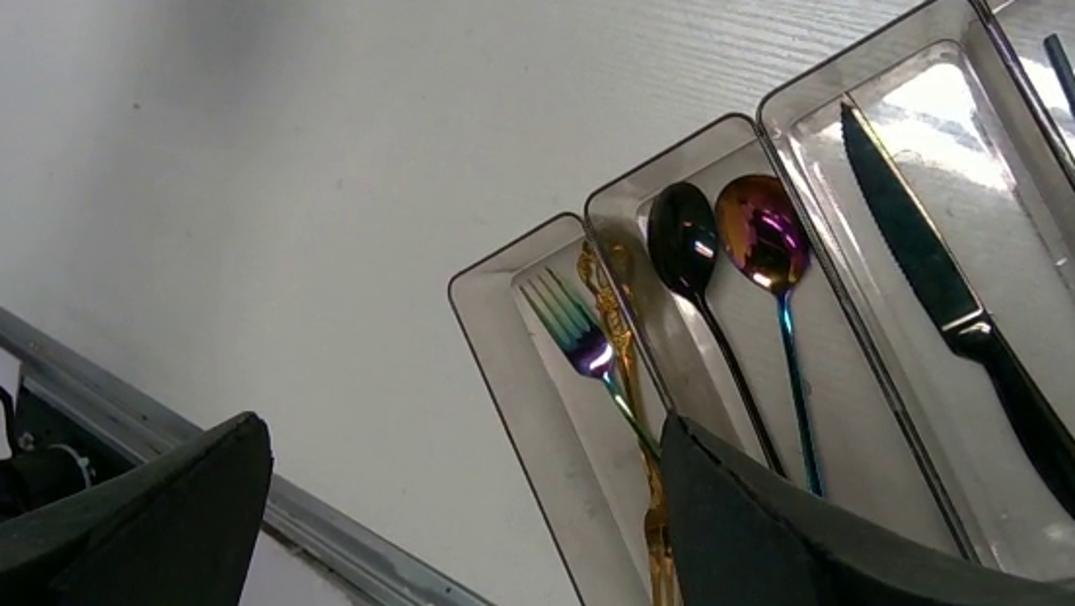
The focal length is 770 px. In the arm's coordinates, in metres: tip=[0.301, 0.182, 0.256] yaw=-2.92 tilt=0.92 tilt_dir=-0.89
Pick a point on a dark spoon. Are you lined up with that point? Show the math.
Dark spoon: pixel (680, 221)
Going straight down, the gripper lands at: (741, 340)
Gap right in the image ≈ -0.028 m
Gap up in the image ≈ 0.056 m
Image right, in the arm's axes = (cos(yaw), sin(yaw)) = (cos(-2.92), sin(-2.92)) = (-0.976, -0.220)
Image up, in the arm's axes = (-sin(yaw), cos(yaw)) = (0.220, -0.976)
Move = gap right · image right + gap up · image up = -0.028 · (-0.976, -0.220) + 0.056 · (0.220, -0.976) = (0.040, -0.048) m
New position = tip + move = (0.301, 0.182) + (0.040, -0.048) = (0.341, 0.134) m
Distance to move = √(0.040² + (-0.048)²) = 0.062 m
Lined up (within 0.02 m)? 0.062 ≥ 0.02, so no
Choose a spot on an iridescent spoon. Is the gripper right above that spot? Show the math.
Iridescent spoon: pixel (762, 234)
Going straight down, the gripper lands at: (741, 340)
Gap right in the image ≈ 0.012 m
Gap up in the image ≈ 0.049 m
Image right, in the arm's axes = (cos(yaw), sin(yaw)) = (cos(-2.92), sin(-2.92)) = (-0.976, -0.220)
Image up, in the arm's axes = (-sin(yaw), cos(yaw)) = (0.220, -0.976)
Move = gap right · image right + gap up · image up = 0.012 · (-0.976, -0.220) + 0.049 · (0.220, -0.976) = (-0.001, -0.050) m
New position = tip + move = (0.301, 0.182) + (-0.001, -0.050) = (0.300, 0.132) m
Distance to move = √((-0.001)² + (-0.050)²) = 0.050 m
Lined up (within 0.02 m)? 0.050 ≥ 0.02, so no
